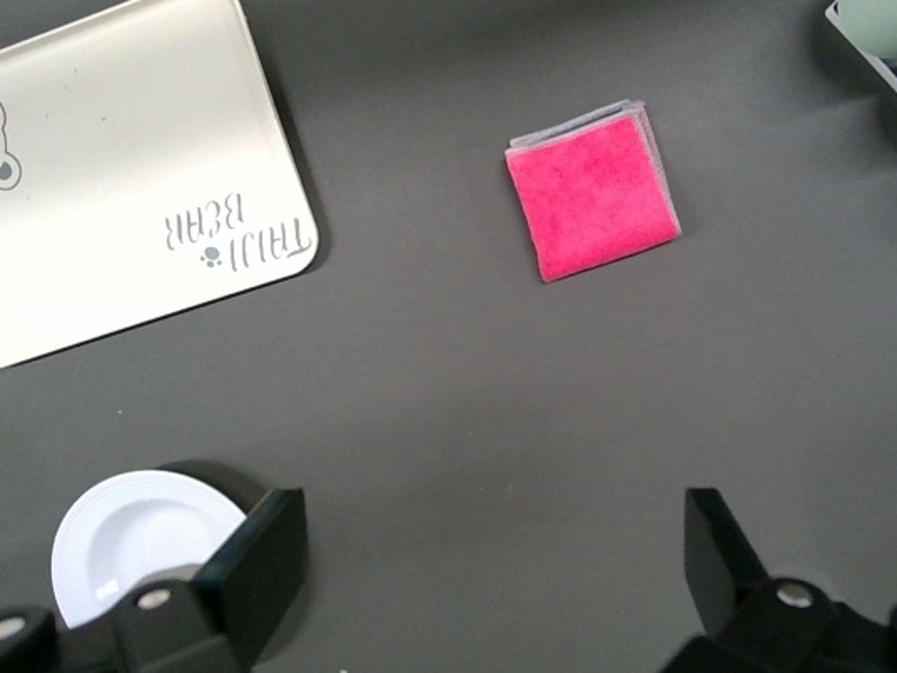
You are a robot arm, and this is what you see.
Operator: How wide is the pink cloth at (590, 179) where the fingers would close on it?
A. 221 millimeters B. 119 millimeters C. 64 millimeters
Robot: B
Operator: Distance of the plate at (144, 526) relative to the tray at (147, 201)?
A. 316 millimeters B. 196 millimeters
Robot: A
